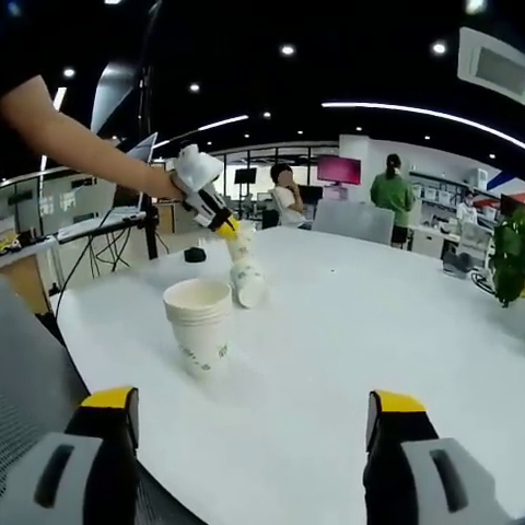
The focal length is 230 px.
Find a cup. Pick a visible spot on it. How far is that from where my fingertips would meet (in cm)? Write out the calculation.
Where the fingertips would meet: pixel (270, 375), depth ≈ 12.8 cm
Cup: pixel (210, 327), depth ≈ 22.4 cm
Ahead = object depth - fingertip depth = 22.4 - 12.8 = 9.6 cm
Right of the fingertips ≈ -5.2 cm
Down from the fingertips ≈ -1.0 cm
Distance = √(ahead² + right² + down²) = √(9.6² + (-5.2)² + (-1.0)²) = 11.0 cm
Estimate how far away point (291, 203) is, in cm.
216.4
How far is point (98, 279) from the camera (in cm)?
54.8
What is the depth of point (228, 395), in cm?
23.6
